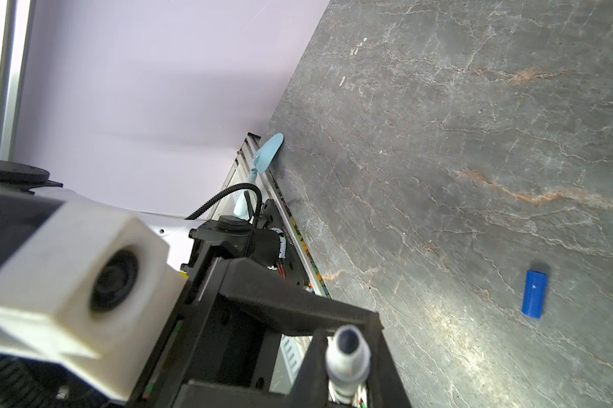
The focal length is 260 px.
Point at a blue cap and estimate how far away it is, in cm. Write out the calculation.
Position in the image: (535, 278)
Edges: (530, 316), (538, 272)
Apparent size = sqrt((538 - 530)**2 + (316 - 272)**2) = 45 px
Actual size ~ 3.4 cm
Depth = focal length * actual size / apparent size = 260 * 3.4 / 45 = 19.6 cm
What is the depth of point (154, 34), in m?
0.46
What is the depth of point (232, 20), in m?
0.49
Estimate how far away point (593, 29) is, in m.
0.22
